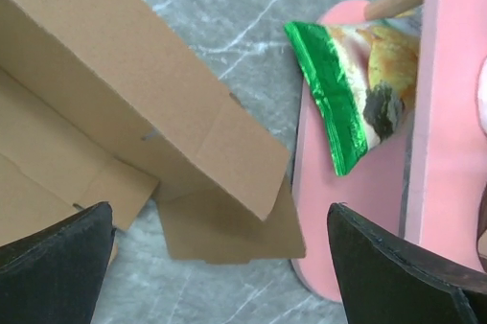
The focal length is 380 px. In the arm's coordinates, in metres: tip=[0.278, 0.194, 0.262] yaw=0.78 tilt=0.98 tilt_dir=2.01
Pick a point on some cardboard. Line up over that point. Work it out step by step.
Cardboard: pixel (64, 101)
Spot straight below the gripper: (121, 191)
Error right in the picture ≈ -0.052 m
Error up in the picture ≈ 0.077 m
Picture right, in the arm's axes = (cos(yaw), sin(yaw)) = (cos(0.78), sin(0.78)) = (0.711, 0.703)
Picture up, in the arm's axes = (-sin(yaw), cos(yaw)) = (-0.703, 0.711)
Move = error right × picture right + error up × picture up = -0.052 × (0.711, 0.703) + 0.077 × (-0.703, 0.711) = (-0.091, 0.018) m
New position = tip + move = (0.278, 0.194) + (-0.091, 0.018) = (0.187, 0.212) m
Distance to move = √((-0.091)² + 0.018²) = 0.093 m
Already lined up (within 0.02 m)? 0.093 ≥ 0.02, so no
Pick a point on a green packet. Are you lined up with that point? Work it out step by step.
Green packet: pixel (358, 67)
Spot straight below the gripper: (121, 191)
Error right in the picture ≈ 0.235 m
Error up in the picture ≈ 0.131 m
Picture right, in the arm's axes = (cos(yaw), sin(yaw)) = (cos(0.78), sin(0.78)) = (0.711, 0.703)
Picture up, in the arm's axes = (-sin(yaw), cos(yaw)) = (-0.703, 0.711)
Move = error right × picture right + error up × picture up = 0.235 × (0.711, 0.703) + 0.131 × (-0.703, 0.711) = (0.075, 0.258) m
New position = tip + move = (0.278, 0.194) + (0.075, 0.258) = (0.353, 0.452) m
Distance to move = √(0.075² + 0.258²) = 0.269 m
Lined up (within 0.02 m)? 0.269 ≥ 0.02, so no
